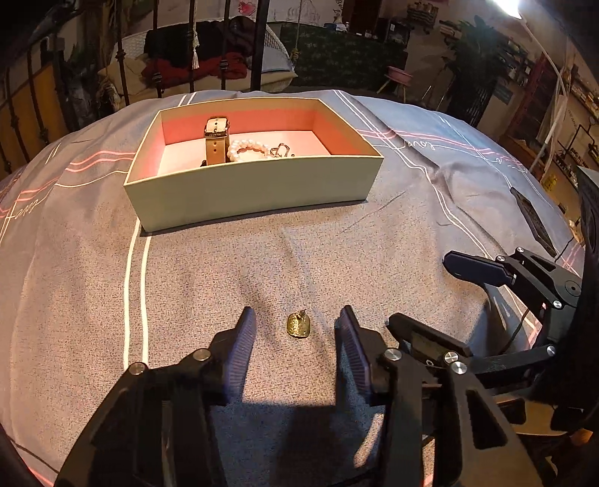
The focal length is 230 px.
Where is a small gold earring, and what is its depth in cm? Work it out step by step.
Location: (298, 325)
Endpoints: (286, 324), (310, 324)
Size in the image = 310 - 286 = 24 px
Real size ≈ 1.3 cm
Depth = focal length · real size / size in the image = 230 · 1.3 / 24 = 12.5 cm
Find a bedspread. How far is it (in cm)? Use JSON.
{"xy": [299, 255], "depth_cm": 15.5}
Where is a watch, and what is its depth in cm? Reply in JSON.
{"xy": [216, 140], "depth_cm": 15.8}
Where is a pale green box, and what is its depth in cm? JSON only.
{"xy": [254, 195], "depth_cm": 16.1}
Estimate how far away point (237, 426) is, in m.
0.085
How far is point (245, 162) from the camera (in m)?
0.137
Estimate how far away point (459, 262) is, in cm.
14.6
